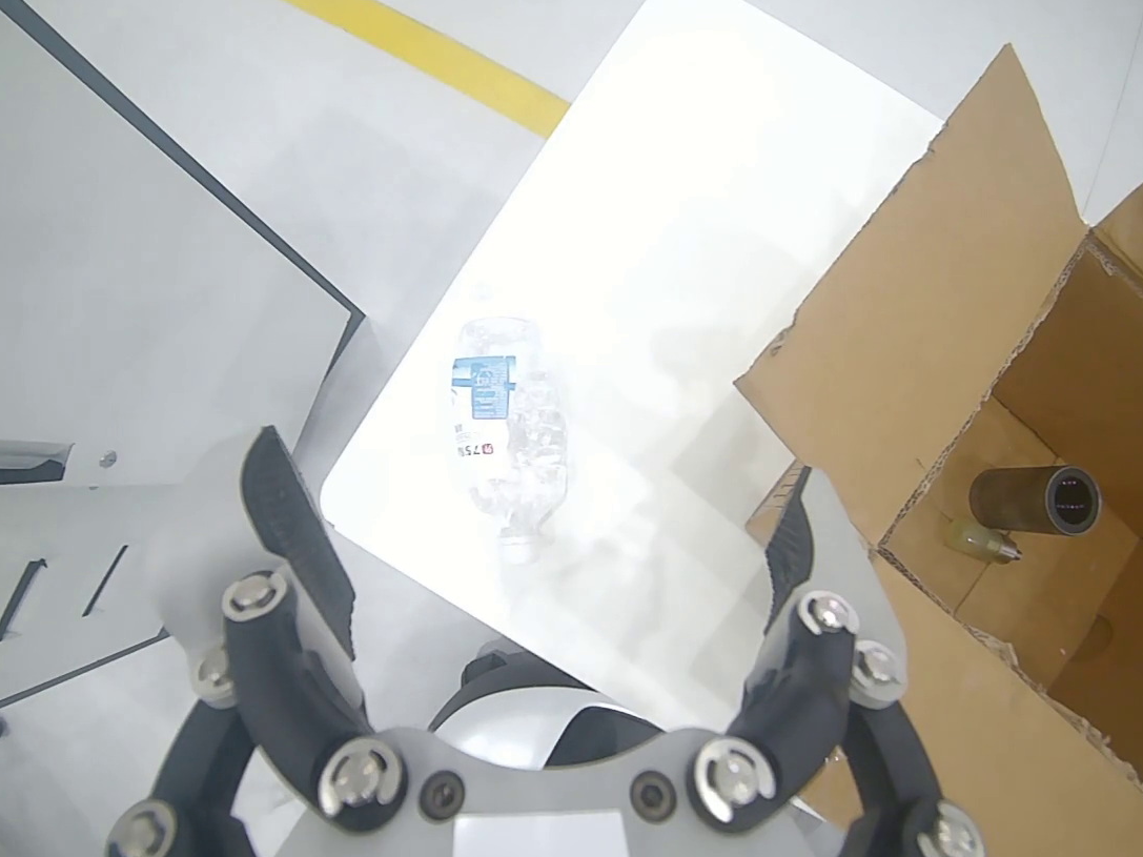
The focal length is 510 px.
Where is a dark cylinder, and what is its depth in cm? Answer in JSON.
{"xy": [1041, 497], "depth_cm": 34.6}
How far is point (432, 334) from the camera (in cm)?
41.0
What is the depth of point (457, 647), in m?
1.00
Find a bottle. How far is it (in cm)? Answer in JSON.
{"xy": [504, 396], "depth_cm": 35.4}
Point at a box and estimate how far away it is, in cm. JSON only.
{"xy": [1087, 690], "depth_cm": 37.1}
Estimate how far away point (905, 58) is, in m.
1.12
